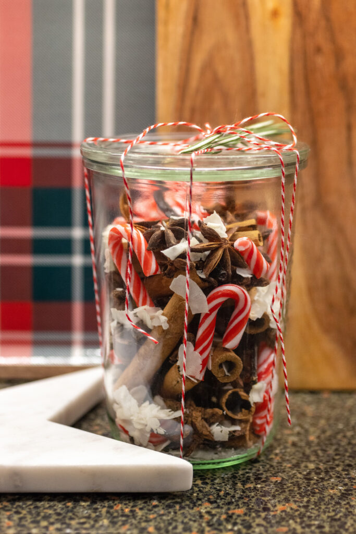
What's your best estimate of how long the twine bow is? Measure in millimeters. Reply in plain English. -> It comes to about 161 millimeters.
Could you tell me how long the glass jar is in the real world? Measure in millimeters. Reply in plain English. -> I'd guess 154 millimeters.
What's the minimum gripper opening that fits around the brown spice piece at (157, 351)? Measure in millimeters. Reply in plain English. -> Around 13 millimeters, I'd say.
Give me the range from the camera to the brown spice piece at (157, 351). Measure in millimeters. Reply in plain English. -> The camera is 413 millimeters from the brown spice piece at (157, 351).
